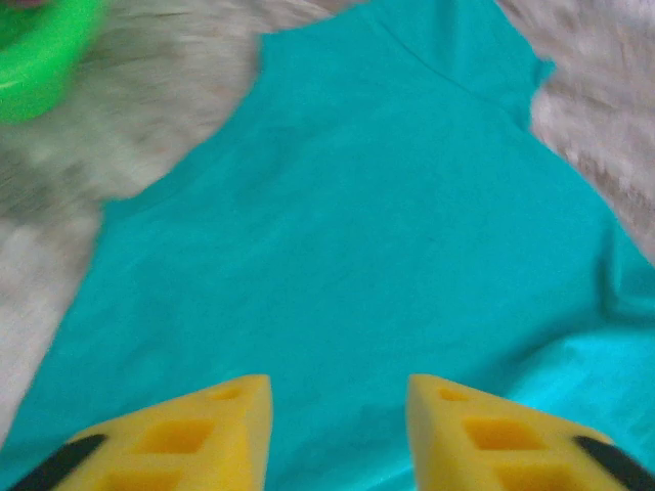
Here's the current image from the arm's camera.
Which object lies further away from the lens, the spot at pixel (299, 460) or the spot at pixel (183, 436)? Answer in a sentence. The spot at pixel (299, 460) is the more distant one.
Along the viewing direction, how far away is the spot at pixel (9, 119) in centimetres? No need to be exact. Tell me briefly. Somewhere near 23 cm.
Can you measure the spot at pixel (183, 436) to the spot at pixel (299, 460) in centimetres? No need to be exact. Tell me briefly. Roughly 21 cm in a straight line.
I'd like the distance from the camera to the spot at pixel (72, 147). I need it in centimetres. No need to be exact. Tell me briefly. 25 cm, roughly.
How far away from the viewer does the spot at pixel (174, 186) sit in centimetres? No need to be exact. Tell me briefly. 26 cm.
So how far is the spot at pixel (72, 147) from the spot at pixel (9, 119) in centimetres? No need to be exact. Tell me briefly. Roughly 3 cm.
